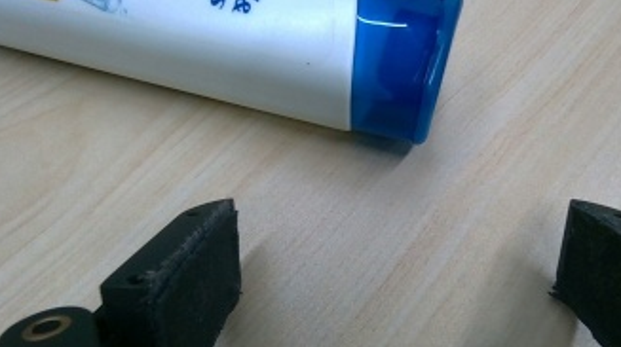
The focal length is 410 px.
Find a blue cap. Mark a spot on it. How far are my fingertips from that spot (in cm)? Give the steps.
Where the fingertips would meet: pixel (400, 219), depth ≈ 11.2 cm
Blue cap: pixel (409, 4), depth ≈ 10.0 cm
Ahead = object depth - fingertip depth = 10.0 - 11.2 = -1.2 cm
Right of the fingertips ≈ 0.1 cm
Down from the fingertips ≈ -5.3 cm
Distance = sqrt(ahead^2 + right^2 + down^2) = sqrt((-1.2)^2 + 0.1^2 + (-5.3)^2) = 5.4 cm
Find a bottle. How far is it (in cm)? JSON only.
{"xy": [310, 44], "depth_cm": 10.1}
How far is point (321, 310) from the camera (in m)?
0.101
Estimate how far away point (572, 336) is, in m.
0.098
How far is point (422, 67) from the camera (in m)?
0.100
